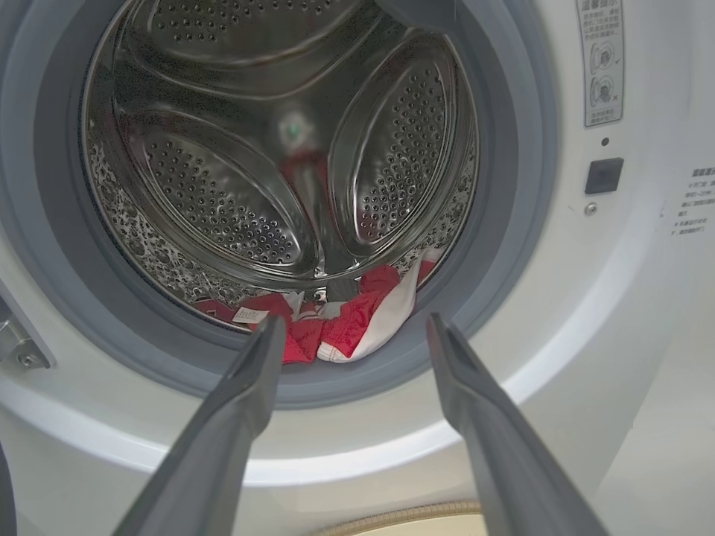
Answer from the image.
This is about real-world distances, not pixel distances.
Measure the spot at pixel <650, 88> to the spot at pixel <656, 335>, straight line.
About 197 millimetres.
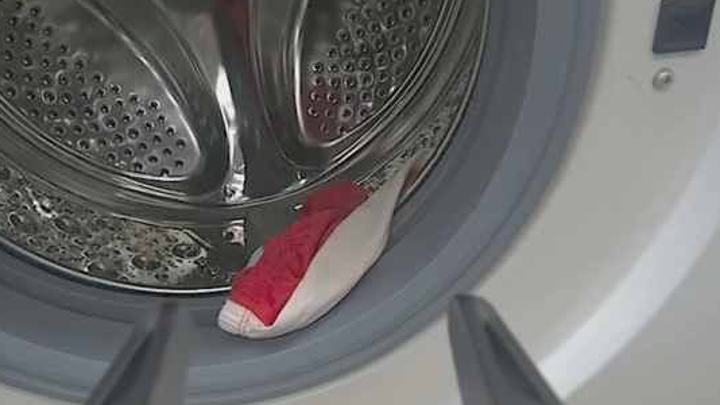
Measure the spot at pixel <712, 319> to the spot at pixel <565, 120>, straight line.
About 137 millimetres.
